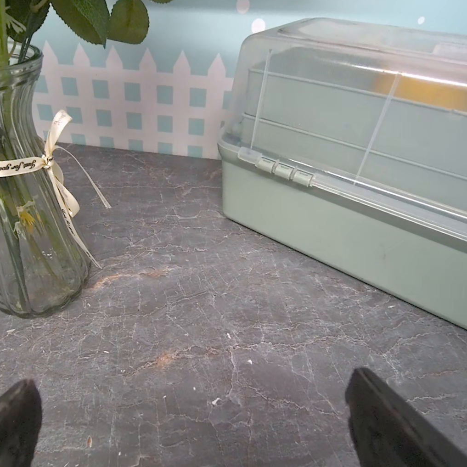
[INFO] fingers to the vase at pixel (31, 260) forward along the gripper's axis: 180 mm
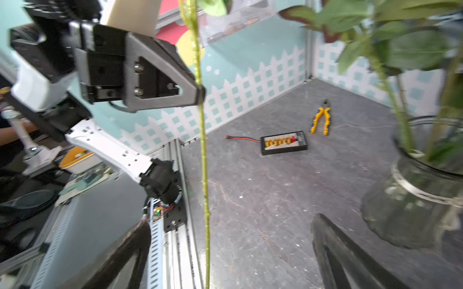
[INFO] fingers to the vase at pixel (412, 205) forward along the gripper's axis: 118 mm
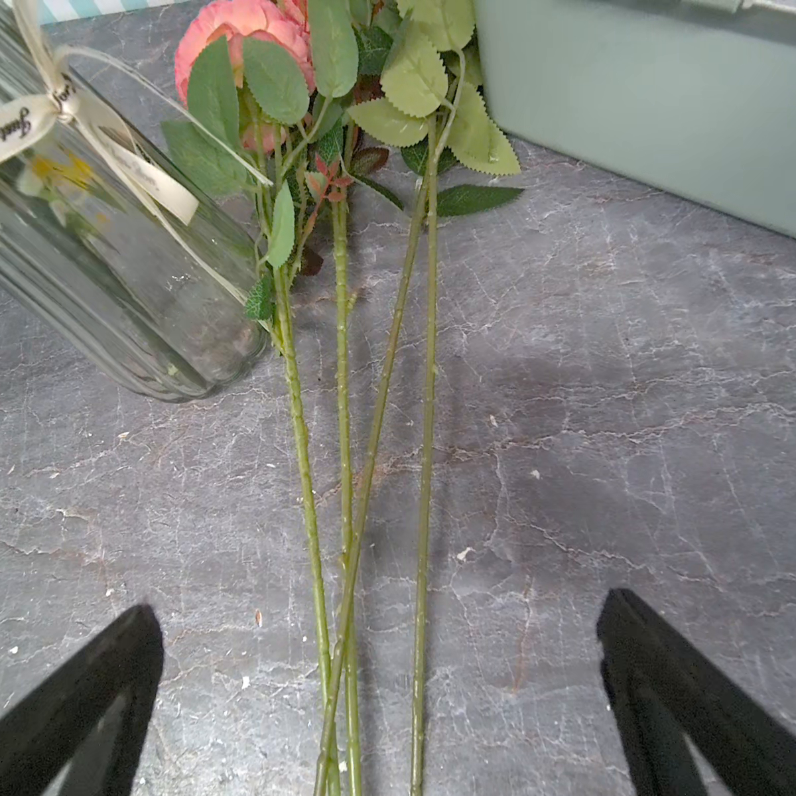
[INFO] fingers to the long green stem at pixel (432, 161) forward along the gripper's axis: 222 mm
